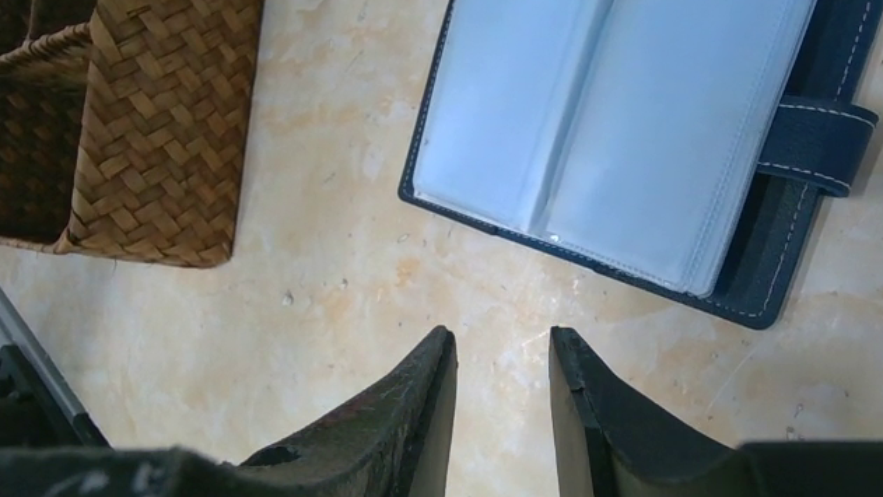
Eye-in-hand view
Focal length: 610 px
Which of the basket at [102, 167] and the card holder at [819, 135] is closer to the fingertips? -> the card holder
